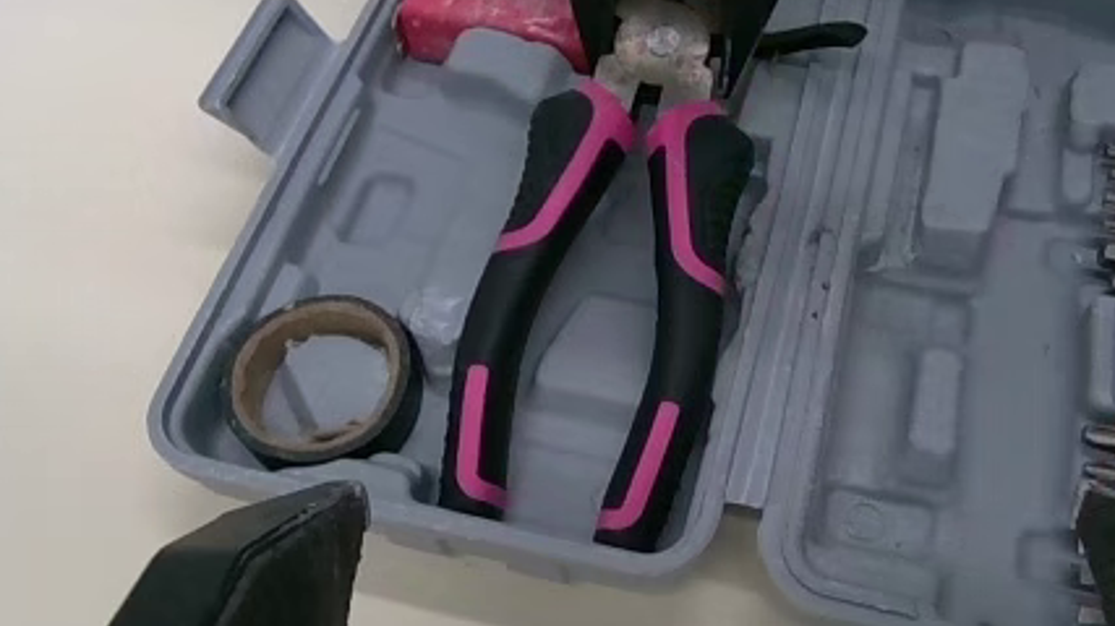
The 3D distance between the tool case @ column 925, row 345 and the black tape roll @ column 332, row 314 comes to 0.130 metres.
